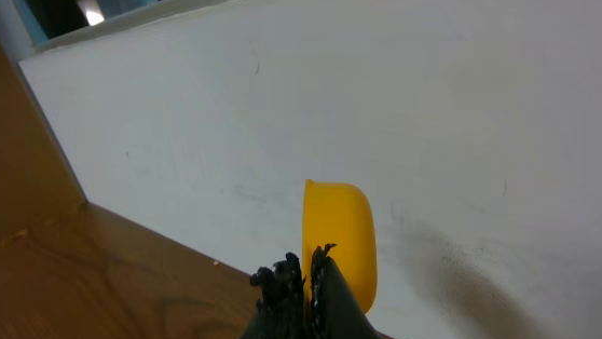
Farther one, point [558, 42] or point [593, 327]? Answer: point [593, 327]
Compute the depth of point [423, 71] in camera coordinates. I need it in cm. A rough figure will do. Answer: approximately 24cm
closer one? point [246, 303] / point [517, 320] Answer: point [517, 320]
